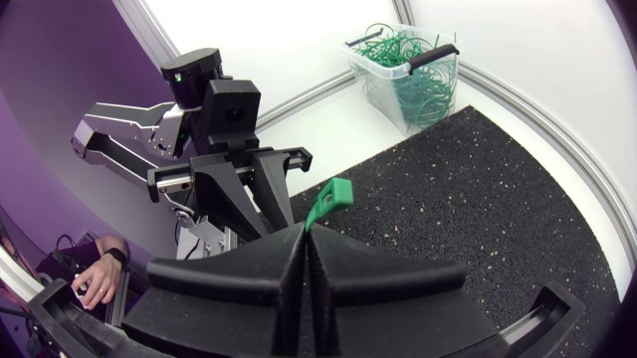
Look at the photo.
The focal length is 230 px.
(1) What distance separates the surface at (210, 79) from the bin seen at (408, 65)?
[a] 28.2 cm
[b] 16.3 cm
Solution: a
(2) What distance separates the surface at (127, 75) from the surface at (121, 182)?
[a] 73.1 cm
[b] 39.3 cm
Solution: a
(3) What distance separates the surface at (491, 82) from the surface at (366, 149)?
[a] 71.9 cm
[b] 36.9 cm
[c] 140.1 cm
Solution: b
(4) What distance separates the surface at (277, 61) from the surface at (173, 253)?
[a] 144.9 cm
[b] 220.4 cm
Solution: a
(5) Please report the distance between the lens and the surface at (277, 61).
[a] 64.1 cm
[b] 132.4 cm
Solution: a
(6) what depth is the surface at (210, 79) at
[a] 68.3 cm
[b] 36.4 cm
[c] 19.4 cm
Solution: c
